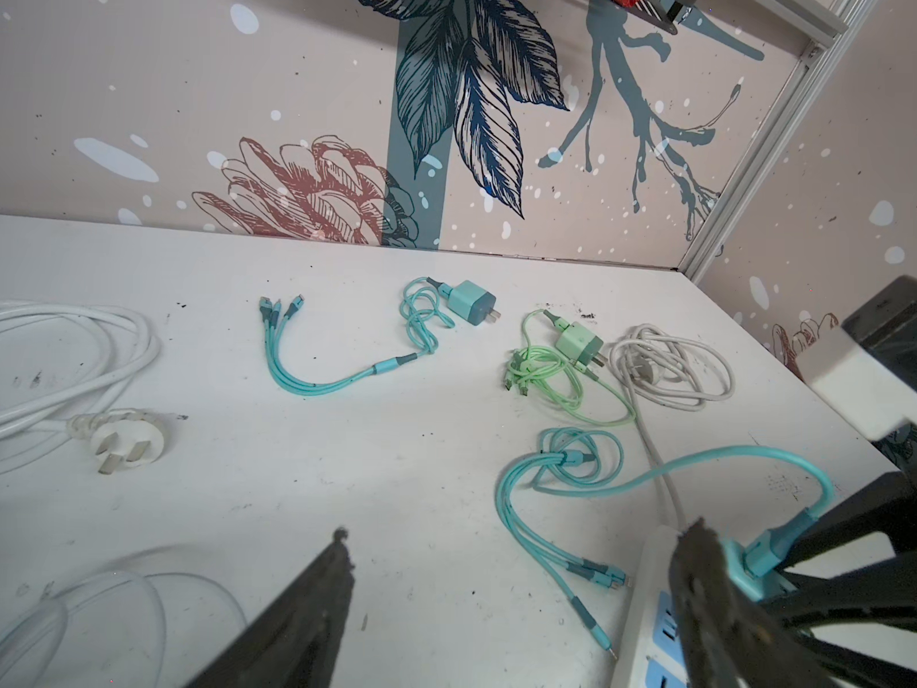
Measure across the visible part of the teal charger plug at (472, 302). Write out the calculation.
Actual span ≈ 8.2 cm
Opposite edges: (441, 282), (497, 319)
Span in the image = √((497 − 441)² + (319 − 282)²) = 67 px
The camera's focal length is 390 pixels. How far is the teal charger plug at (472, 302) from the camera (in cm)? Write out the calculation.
Distance = focal length × actual span ÷ span in the image = 390 × 8.2 ÷ 67 = 47.7 cm
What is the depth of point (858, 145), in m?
0.598
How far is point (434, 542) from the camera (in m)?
0.272
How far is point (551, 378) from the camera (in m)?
0.442
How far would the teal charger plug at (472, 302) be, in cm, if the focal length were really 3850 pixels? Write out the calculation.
Distance = focal length × actual span ÷ span in the image = 3850 × 8.2 ÷ 67 = 471.2 cm
